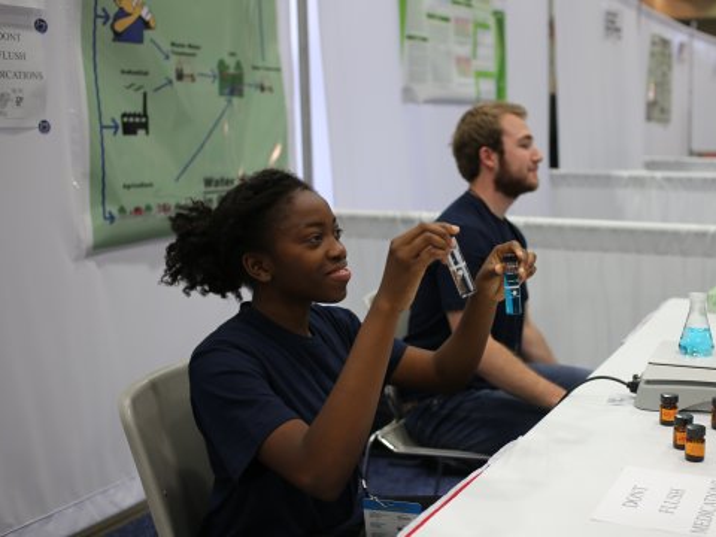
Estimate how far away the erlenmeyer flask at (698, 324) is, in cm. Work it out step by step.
Endpoints: (696, 292), (696, 357)
Real size ~ 12.8 cm
Apparent size = 357 - 292 = 65 px
Focal length ~ 870 px
Distance = focal length * real size / apparent size = 870 * 12.8 / 65 = 171.3 cm
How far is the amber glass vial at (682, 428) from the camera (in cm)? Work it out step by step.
Endpoints: (686, 412), (674, 448)
Real size ~ 6.0 cm
Apparent size = sqrt((686 - 674)**2 + (448 - 412)**2) = 38 px
Distance = focal length * real size / apparent size = 870 * 6.0 / 38 = 137.4 cm
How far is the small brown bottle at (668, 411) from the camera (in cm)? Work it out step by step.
Endpoints: (669, 393), (667, 426)
Real size ~ 5.4 cm
Apparent size = sqrt((669 - 667)**2 + (426 - 393)**2) = 33 px
Distance = focal length * real size / apparent size = 870 * 5.4 / 33 = 142.4 cm
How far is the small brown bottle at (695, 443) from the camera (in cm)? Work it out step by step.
Endpoints: (697, 423), (693, 462)
Real size ~ 5.8 cm
Apparent size = sqrt((697 - 693)**2 + (462 - 423)**2) = 39 px
Distance = focal length * real size / apparent size = 870 * 5.8 / 39 = 129.4 cm
